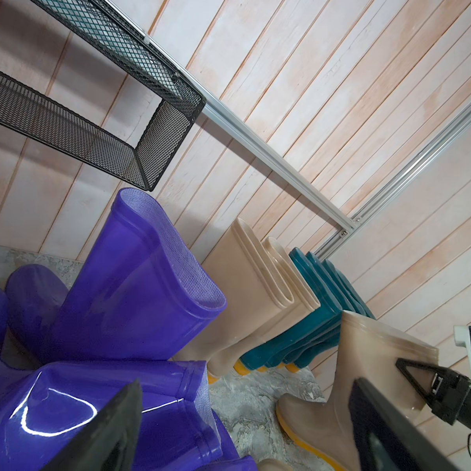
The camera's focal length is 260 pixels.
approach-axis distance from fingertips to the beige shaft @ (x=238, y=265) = 0.287 meters
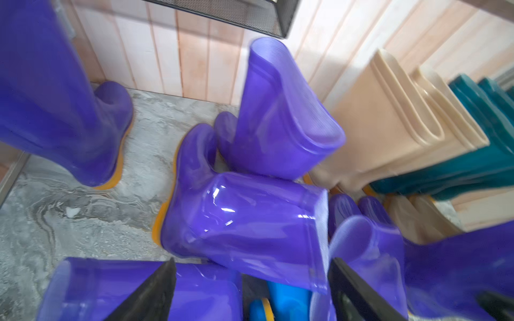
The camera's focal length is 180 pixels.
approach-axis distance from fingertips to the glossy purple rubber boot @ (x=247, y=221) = 0.119 meters
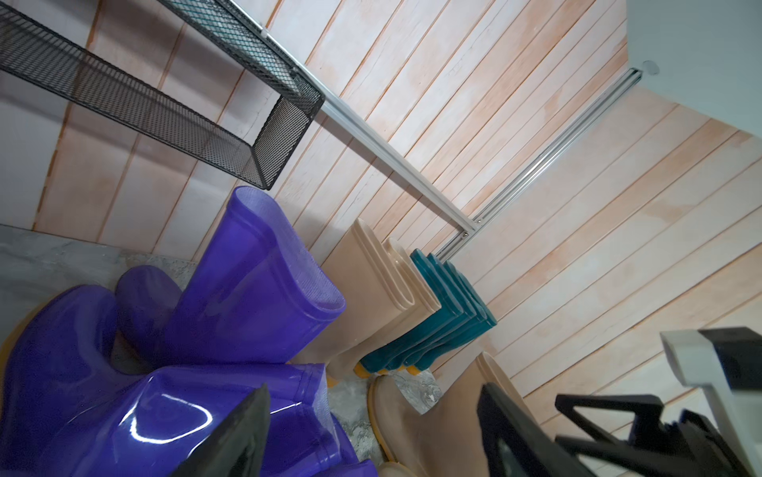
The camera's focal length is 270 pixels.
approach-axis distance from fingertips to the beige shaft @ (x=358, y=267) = 0.287 meters
